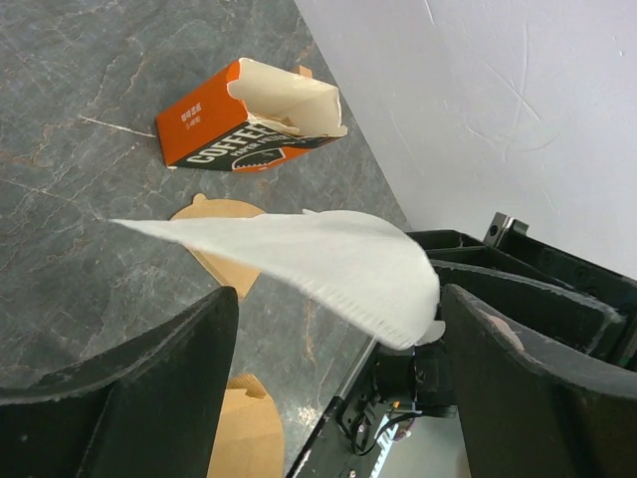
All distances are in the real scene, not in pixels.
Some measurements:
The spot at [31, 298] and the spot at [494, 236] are 0.331m apart.
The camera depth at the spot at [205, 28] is 0.511m.
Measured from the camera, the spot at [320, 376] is 0.537m away.
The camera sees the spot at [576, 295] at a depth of 0.150m.
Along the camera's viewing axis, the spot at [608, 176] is 0.600m out.
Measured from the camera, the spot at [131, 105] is 0.425m away.
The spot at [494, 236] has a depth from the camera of 0.217m.
